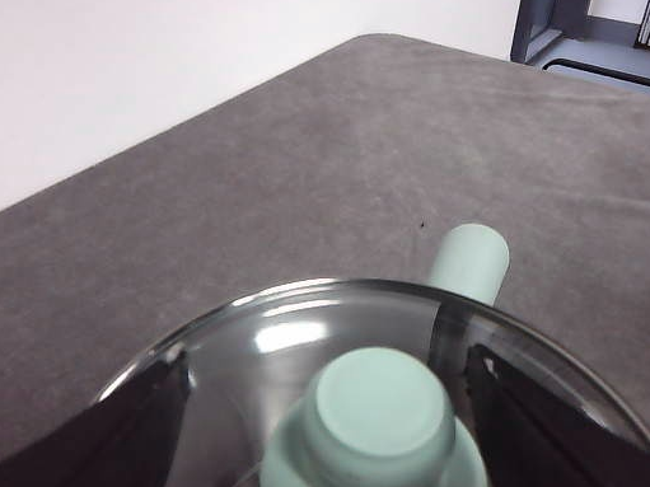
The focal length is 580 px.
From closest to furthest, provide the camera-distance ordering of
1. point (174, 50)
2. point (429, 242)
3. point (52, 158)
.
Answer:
1. point (429, 242)
2. point (52, 158)
3. point (174, 50)

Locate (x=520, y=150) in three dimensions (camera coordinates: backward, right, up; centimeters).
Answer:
(-55.7, 19.0, 9.0)

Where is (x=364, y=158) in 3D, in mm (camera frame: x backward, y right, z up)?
(-545, 37, 81)

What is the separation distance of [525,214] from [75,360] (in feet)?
1.16

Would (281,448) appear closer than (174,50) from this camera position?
Yes

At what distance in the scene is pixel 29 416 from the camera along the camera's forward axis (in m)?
0.33

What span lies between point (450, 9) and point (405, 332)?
96.4 centimetres

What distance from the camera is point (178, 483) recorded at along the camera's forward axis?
165mm

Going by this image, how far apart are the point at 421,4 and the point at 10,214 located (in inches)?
27.66

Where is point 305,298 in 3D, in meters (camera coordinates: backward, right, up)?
(-0.182, -0.006, -0.017)

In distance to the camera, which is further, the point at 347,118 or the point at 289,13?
the point at 289,13

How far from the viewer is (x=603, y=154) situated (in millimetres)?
551

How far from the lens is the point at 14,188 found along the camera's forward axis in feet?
1.58

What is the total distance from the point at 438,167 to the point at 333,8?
1.053ft

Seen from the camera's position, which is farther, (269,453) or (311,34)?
(311,34)

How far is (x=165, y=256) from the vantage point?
435 millimetres

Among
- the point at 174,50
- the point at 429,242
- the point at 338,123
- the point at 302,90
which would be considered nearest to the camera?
the point at 429,242

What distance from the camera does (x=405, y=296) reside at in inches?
7.02

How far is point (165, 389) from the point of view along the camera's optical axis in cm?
10.8

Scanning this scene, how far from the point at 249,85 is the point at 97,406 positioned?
605 mm

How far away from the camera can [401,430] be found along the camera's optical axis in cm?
10.8

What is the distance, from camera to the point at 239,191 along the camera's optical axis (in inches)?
19.77

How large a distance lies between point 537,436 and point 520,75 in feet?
2.23
